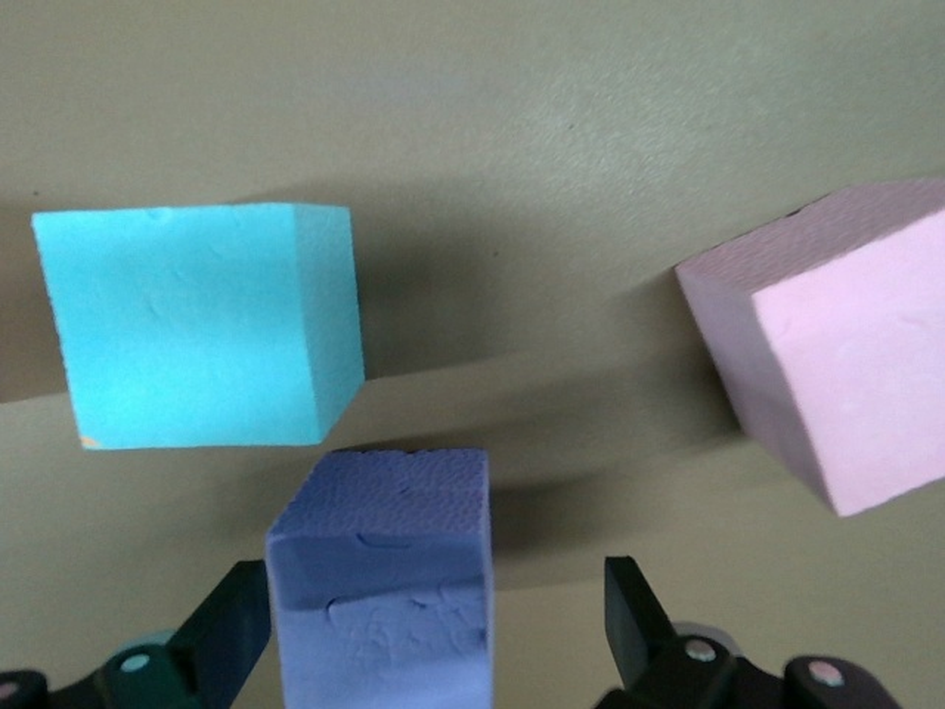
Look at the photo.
**Question:** In a left-right flipped copy of this image, is the pink block near 818,309 to the right or left of the gripper?
**Answer:** left

**Question:** Which way could the purple block near 378,554 slide in the image and risk hitting the light blue block near 208,325, right or left?
**Answer:** left

**Question:** Seen from the wrist camera, if the arm fetches the light blue block near 208,325 and brings it back to the gripper's starting point, is the trip out a move to the left?
**Answer:** yes

**Question:** Reading this image like a line of Arabic text, which would you reach first, the purple block near 378,554 or the pink block near 818,309?
**Answer:** the pink block

**Question:** Printing this photo line by line beginning at the top, would the pink block near 818,309 start printing earlier than the purple block near 378,554?
**Answer:** yes

